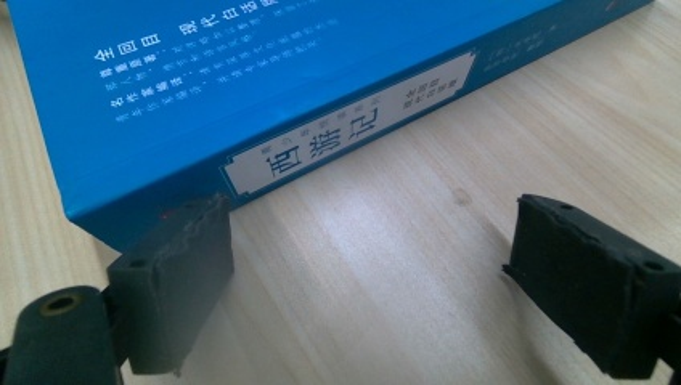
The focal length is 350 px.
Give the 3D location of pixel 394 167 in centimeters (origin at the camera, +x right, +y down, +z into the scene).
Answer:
(1.8, -0.8, 11.8)

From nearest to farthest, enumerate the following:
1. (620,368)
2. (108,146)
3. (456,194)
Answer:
(620,368) → (108,146) → (456,194)

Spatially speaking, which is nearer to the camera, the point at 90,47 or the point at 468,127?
the point at 90,47

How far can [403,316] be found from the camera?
95 mm

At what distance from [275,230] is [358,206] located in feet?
0.089

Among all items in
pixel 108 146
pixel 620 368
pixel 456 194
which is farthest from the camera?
pixel 456 194

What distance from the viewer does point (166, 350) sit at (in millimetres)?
62

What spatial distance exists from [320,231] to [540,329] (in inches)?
2.62

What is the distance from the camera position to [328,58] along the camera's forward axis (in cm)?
10.1

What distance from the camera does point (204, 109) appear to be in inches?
3.60

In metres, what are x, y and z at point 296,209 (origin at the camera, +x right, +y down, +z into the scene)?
(-0.014, 0.006, 0.111)

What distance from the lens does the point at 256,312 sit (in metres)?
0.097

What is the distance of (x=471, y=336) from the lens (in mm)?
93

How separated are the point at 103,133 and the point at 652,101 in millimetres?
184

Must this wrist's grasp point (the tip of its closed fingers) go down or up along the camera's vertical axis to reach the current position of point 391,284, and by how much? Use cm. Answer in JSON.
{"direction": "down", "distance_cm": 2.0}

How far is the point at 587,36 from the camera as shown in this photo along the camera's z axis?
0.149 meters

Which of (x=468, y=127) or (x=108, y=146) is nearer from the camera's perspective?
(x=108, y=146)

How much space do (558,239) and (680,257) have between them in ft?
0.208

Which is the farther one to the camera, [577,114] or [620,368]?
[577,114]

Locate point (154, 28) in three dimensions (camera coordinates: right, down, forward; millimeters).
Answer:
(-56, -50, 105)

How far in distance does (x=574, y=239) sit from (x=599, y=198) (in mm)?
59

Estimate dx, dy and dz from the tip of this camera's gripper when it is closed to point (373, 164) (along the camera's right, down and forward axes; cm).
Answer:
(0.3, -1.6, 0.7)

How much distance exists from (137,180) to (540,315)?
110 millimetres

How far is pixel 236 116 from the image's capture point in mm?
91

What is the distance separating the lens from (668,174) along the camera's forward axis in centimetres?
11.6

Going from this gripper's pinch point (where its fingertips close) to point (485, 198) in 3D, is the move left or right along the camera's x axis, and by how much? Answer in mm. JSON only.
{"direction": "right", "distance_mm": 38}

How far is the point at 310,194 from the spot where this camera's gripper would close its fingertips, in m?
0.019
